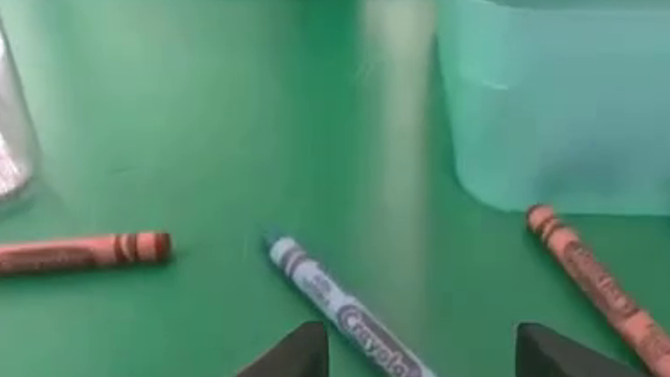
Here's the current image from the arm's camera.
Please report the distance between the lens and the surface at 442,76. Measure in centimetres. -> 24.7 cm
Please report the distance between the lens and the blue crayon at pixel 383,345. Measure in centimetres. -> 13.7 cm
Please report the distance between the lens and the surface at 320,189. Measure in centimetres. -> 19.7 cm
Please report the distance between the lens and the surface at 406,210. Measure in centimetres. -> 18.5 cm
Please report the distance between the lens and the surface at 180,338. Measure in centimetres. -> 14.8 cm
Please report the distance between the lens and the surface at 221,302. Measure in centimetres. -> 15.7 cm
